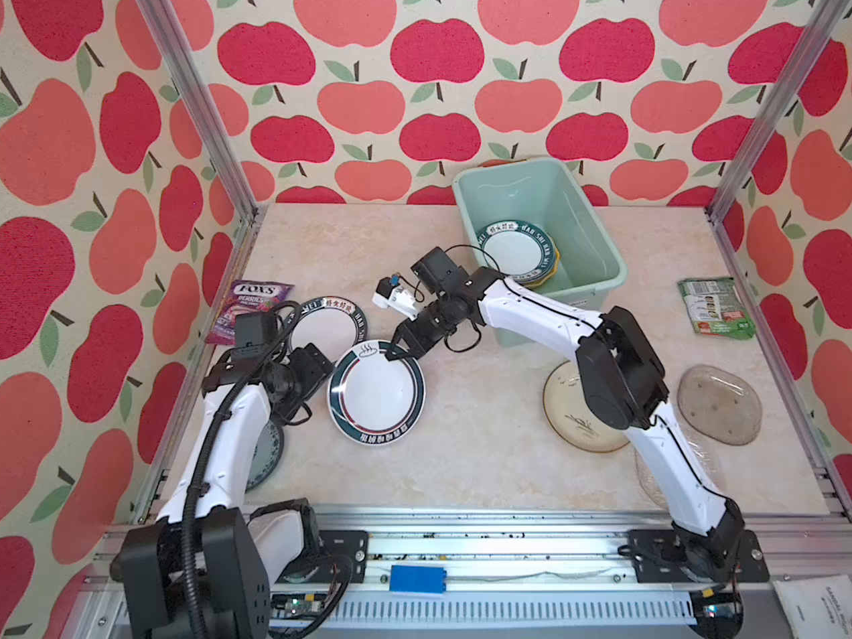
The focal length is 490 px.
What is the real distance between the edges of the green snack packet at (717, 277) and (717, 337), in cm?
13.7
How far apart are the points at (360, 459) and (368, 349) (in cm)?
18.9
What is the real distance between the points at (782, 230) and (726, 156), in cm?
22.0
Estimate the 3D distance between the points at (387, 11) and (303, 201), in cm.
52.7
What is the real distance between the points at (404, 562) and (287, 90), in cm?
90.6
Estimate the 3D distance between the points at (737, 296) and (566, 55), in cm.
62.9
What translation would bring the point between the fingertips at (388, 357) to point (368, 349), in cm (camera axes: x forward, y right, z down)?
0.0, -3.8, -1.5
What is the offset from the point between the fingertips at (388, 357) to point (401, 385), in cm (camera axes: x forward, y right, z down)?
-2.3, 2.6, 4.5
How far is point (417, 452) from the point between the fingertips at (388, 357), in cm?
17.2
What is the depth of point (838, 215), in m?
0.873
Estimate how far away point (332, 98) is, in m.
1.040
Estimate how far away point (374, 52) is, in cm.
97.9
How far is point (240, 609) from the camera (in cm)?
40.3
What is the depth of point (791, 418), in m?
0.911
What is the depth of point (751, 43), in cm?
95.1
